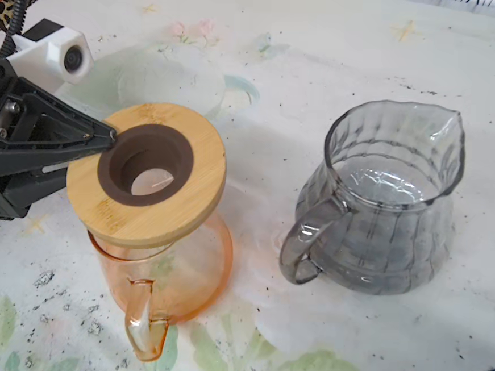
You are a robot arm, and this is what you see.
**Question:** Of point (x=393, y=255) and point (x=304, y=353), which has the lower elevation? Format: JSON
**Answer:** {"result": "point (x=304, y=353)"}

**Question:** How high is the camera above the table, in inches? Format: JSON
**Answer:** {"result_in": 11}

